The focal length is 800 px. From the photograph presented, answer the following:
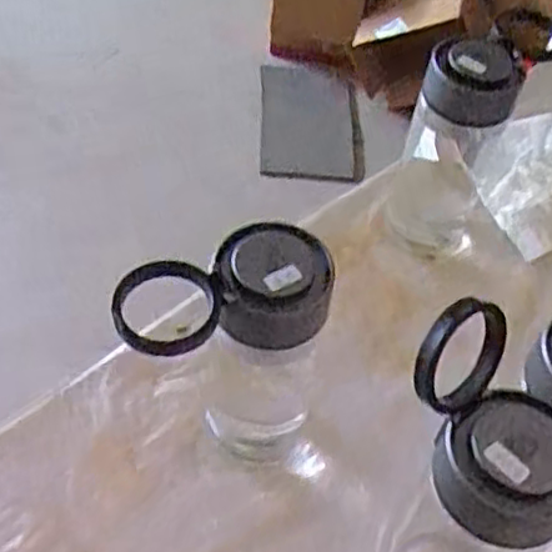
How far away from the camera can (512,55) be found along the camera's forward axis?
1.839 ft

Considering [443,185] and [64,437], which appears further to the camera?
[443,185]

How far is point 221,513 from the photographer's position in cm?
52.4

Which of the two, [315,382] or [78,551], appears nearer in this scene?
[78,551]

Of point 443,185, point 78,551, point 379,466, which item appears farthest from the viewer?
point 443,185

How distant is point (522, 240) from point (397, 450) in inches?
9.59

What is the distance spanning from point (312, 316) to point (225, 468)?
0.528ft

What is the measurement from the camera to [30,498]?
1.706ft

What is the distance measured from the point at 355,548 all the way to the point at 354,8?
159.8 centimetres

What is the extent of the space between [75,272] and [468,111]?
1.493m

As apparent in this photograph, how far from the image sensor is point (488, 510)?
1.240 ft

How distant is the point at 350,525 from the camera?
20.89 inches

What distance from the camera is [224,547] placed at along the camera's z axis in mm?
513

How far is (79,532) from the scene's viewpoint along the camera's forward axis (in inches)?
19.79

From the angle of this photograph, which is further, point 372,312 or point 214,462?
point 372,312

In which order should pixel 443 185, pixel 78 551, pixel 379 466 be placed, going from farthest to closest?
pixel 443 185 > pixel 379 466 > pixel 78 551

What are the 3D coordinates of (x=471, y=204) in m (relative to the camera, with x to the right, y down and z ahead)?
(0.162, -0.060, 0.660)

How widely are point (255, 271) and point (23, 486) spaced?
231mm

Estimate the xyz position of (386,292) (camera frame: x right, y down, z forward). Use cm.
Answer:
(9.2, 1.4, 66.9)

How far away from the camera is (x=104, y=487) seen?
1.727 ft

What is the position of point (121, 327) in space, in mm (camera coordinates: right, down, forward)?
(-79, 26, 406)

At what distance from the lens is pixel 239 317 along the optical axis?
0.423 meters

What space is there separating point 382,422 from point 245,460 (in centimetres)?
10.3
